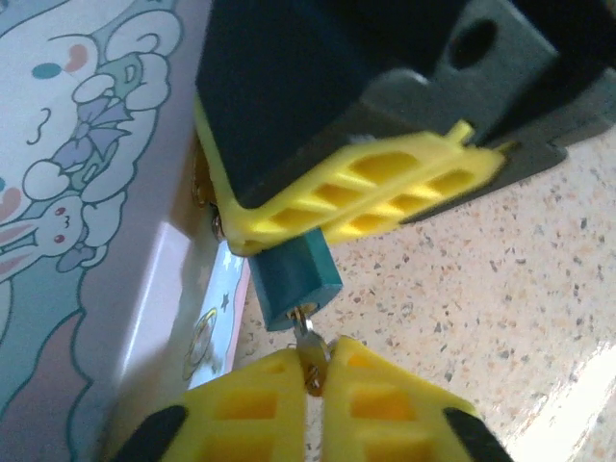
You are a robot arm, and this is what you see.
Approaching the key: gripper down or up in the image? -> up
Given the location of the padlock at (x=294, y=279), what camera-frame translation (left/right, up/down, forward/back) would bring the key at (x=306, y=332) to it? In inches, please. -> 0.1 left / 0.5 up / 0.1 back
